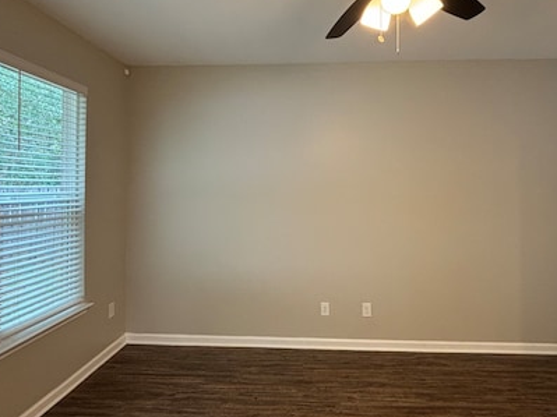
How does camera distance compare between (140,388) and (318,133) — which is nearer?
(140,388)

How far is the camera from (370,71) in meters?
3.67

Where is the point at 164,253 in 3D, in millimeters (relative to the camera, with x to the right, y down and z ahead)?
(-1043, 399, 3953)

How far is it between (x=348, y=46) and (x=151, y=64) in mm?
1807

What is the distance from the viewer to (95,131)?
3378 mm

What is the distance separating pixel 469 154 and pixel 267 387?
2515mm

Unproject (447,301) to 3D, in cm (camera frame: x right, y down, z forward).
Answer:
(147, 80, 370)

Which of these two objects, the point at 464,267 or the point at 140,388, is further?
the point at 464,267

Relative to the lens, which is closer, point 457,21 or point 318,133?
point 457,21

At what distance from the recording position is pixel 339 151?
375 centimetres

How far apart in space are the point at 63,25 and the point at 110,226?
5.33 ft

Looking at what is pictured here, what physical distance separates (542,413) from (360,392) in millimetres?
1128

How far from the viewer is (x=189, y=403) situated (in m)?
2.88

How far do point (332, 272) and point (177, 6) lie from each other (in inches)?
97.0

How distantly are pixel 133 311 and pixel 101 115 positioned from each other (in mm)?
1790

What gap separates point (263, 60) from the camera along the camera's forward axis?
3.63 meters

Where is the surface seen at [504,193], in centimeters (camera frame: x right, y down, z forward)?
(196, -14, 360)

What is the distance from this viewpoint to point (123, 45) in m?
3.29

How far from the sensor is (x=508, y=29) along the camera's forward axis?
9.25 feet

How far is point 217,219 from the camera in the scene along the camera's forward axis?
153 inches

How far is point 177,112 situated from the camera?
12.7 feet
